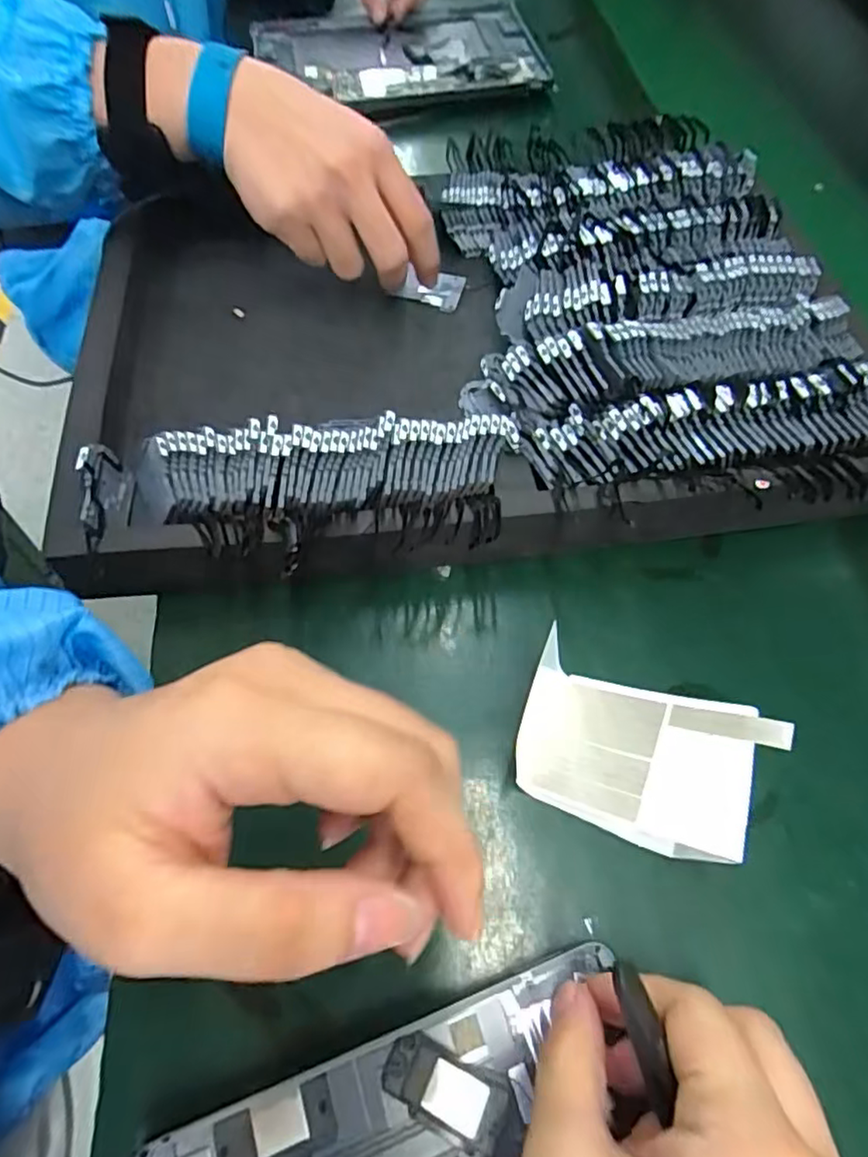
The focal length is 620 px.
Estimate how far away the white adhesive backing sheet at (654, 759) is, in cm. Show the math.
Opposite edges: (525, 702), (751, 799)
Actual span ≈ 10.0 cm
Apparent span = √((751 - 525)² + (799 - 702)²) = 246 px
Distance from the camera = focal length · actual span / apparent span = 620 · 10.0 / 246 = 25.2 cm
